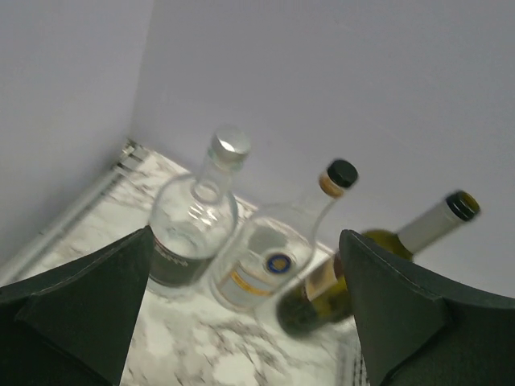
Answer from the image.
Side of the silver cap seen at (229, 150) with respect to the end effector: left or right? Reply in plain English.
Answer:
Relative to the gripper, the silver cap seen at (229, 150) is on the left.
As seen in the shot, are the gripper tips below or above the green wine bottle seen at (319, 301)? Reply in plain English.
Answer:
The gripper tips appear above the green wine bottle seen at (319, 301) in the shot.
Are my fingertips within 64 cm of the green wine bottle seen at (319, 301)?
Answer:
Yes
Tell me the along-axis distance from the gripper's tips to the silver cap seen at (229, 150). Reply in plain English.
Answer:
In the pointing direction, the distance still to close between the jaws and the silver cap seen at (229, 150) is 10.8 cm.
